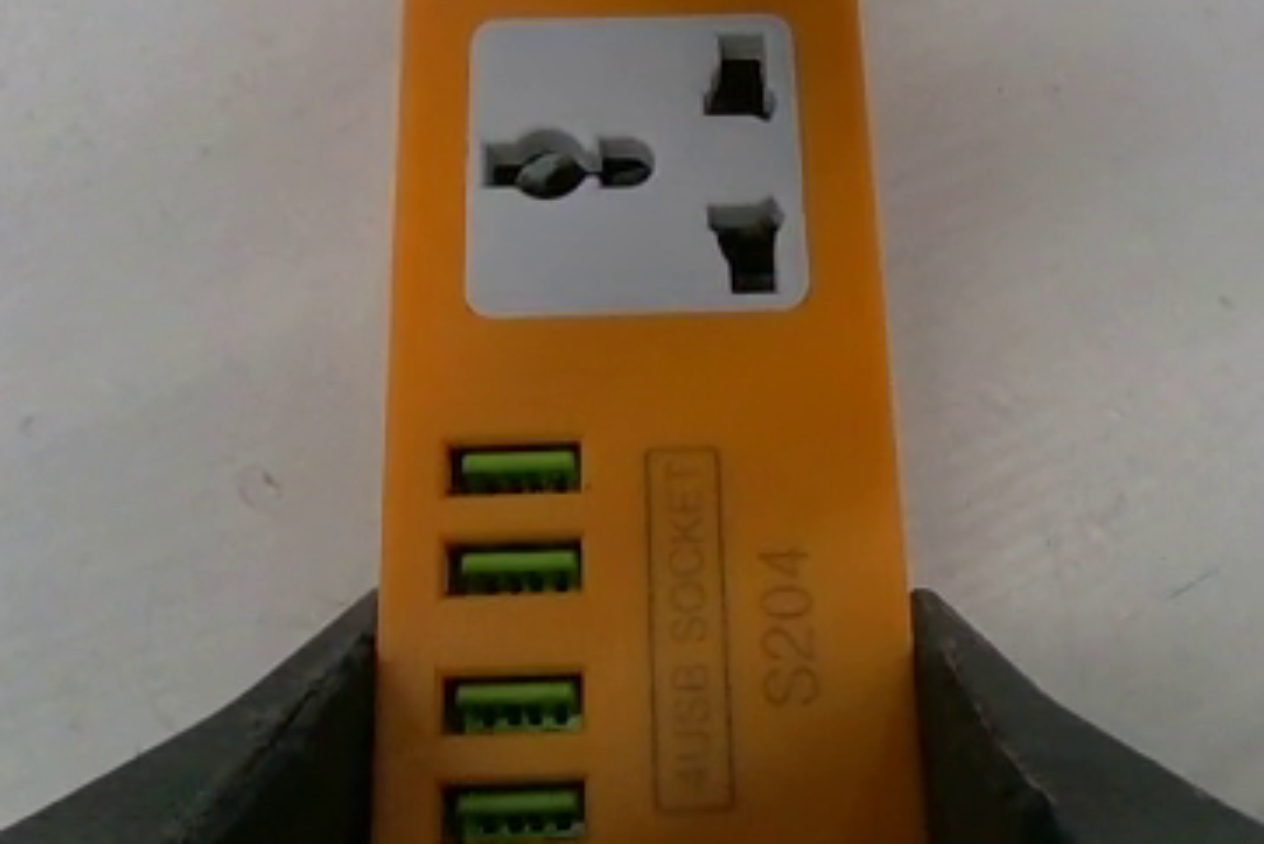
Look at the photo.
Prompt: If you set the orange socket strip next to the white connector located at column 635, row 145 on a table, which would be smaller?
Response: The white connector.

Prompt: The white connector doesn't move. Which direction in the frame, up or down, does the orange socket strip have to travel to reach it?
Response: Up.

